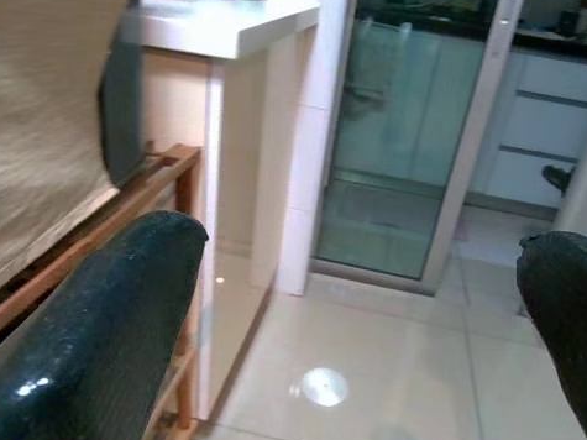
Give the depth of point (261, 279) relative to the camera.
About 1.147 metres.
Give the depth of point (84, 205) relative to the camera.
About 0.453 metres.
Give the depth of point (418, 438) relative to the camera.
About 1.029 metres.
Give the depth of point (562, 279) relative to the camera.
About 0.085 metres.
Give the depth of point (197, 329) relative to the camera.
About 0.820 metres.
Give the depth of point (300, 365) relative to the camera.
About 1.165 metres.
